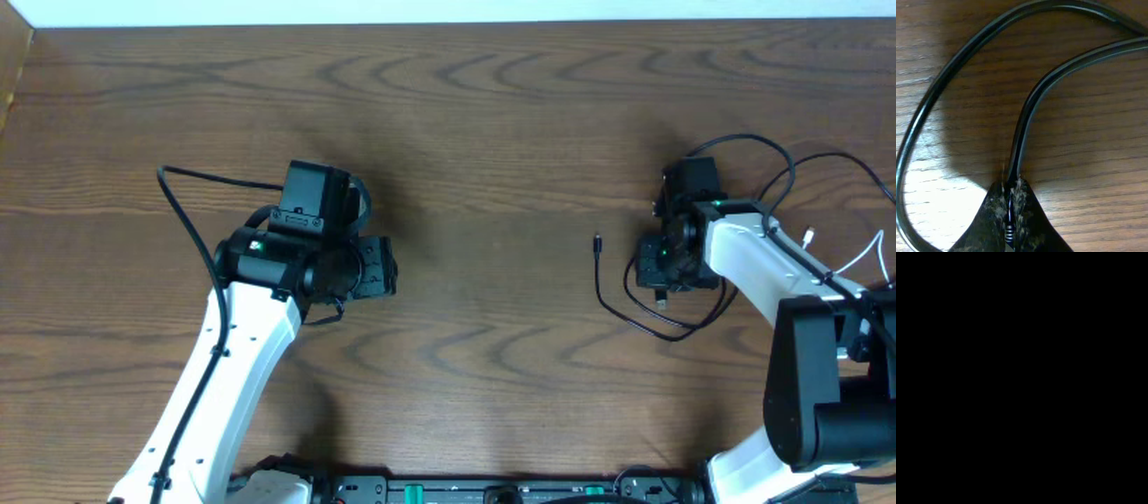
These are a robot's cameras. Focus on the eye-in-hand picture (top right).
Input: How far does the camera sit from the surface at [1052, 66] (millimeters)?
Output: 79 mm.
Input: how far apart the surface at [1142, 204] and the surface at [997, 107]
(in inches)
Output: It comes to 3.0 in.
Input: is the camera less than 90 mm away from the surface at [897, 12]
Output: yes
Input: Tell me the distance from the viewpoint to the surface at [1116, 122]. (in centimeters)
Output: Its depth is about 8.8 cm.
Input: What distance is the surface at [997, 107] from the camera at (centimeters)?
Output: Around 8.3 cm.
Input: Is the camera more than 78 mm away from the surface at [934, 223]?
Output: yes
